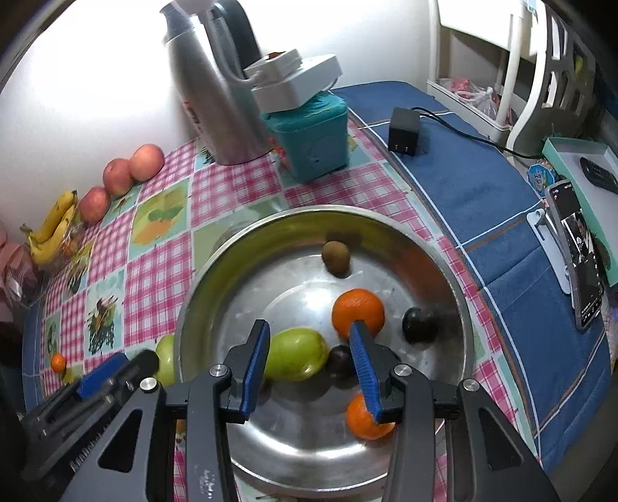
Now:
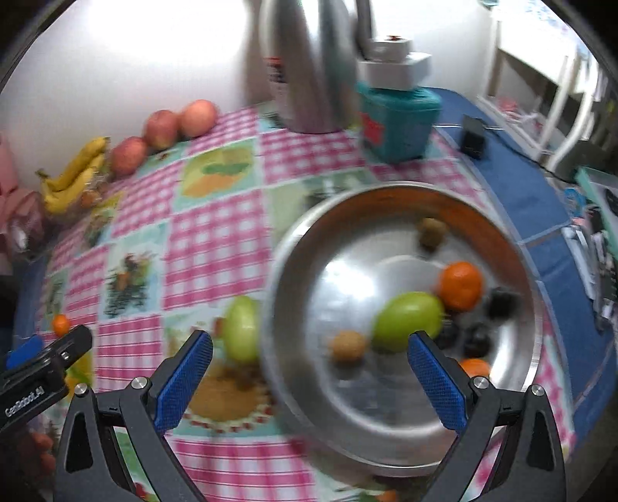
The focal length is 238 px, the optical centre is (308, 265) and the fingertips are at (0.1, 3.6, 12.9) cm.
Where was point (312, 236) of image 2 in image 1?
[214, 280]
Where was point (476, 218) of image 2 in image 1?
[385, 233]
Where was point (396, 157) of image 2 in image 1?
[308, 175]
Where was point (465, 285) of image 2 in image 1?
[360, 315]
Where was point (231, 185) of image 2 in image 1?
[168, 231]
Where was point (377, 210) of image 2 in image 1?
[280, 240]
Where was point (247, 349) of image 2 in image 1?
[169, 380]
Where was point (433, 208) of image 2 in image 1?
[340, 228]
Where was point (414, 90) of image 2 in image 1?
[311, 103]
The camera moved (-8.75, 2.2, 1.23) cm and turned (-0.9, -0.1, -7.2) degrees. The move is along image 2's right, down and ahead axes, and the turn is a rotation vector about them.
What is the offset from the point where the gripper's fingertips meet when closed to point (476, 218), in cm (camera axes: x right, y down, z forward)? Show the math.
Same point in image 1: (385, 233)
Lens distortion: too large to triangulate
Depth ≈ 17.7 cm
Right of the camera ≈ 15.6 cm
Down from the camera ≈ -4.4 cm
From the fingertips = (right, down, depth) − fingertips = (15.6, -4.4, 17.7) − (0.1, 3.6, 12.9) = (15.5, -8.0, 4.8) cm
Between the fingers? no
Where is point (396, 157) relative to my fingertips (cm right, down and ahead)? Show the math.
Same point in image 1: (308, 175)
Lens distortion: too large to triangulate
Depth ≈ 24.4 cm
Right of the camera ≈ 10.3 cm
Down from the camera ≈ -12.7 cm
From the fingertips = (right, down, depth) − fingertips = (10.3, -12.7, 24.4) − (0.1, 3.6, 12.9) = (10.2, -16.3, 11.5) cm
Between the fingers? no
